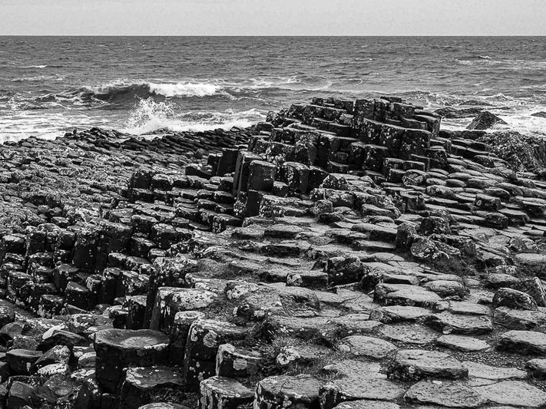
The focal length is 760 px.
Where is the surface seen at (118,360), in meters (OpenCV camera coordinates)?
(-1.34, 1.35, 6.58)

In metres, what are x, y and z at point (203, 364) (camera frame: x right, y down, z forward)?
(-0.56, 1.29, 6.09)

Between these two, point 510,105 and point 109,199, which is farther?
point 510,105

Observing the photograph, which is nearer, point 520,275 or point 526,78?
point 520,275

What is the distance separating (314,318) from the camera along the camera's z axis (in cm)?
646

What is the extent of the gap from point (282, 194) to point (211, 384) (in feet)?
19.9

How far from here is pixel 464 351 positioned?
5890 millimetres

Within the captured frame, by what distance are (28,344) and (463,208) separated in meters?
6.14

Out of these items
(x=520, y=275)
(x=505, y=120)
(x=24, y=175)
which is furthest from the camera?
(x=505, y=120)

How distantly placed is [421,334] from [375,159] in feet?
22.1

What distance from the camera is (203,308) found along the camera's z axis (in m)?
6.75

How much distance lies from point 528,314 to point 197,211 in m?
6.63

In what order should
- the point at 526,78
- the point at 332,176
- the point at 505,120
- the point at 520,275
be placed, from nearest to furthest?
the point at 520,275 → the point at 332,176 → the point at 505,120 → the point at 526,78

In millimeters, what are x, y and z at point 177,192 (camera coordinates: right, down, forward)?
(-1710, -205, 13542)

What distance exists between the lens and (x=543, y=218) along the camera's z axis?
11.0 meters

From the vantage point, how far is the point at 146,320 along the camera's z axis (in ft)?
25.8

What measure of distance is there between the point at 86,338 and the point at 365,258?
3426 mm

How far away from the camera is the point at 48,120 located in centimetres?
3693

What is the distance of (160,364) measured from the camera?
6508mm

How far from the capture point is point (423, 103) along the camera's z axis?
139 feet

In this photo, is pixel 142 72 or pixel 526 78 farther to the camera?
pixel 142 72

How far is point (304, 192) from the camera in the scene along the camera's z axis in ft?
39.2

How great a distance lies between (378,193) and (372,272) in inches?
138
